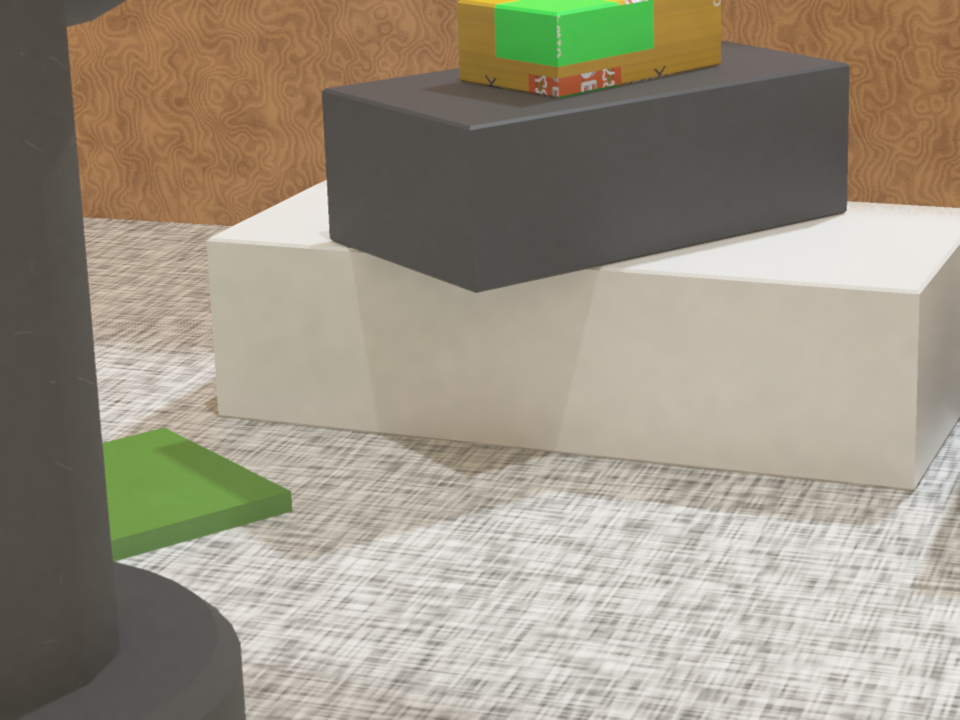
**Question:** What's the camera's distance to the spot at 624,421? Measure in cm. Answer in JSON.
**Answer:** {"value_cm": 58.9}

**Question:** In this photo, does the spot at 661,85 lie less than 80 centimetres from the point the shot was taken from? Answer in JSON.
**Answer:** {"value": true}

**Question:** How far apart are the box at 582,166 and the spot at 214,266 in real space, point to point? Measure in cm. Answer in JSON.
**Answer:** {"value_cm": 11.5}

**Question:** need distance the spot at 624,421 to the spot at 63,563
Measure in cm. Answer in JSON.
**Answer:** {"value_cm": 23.3}

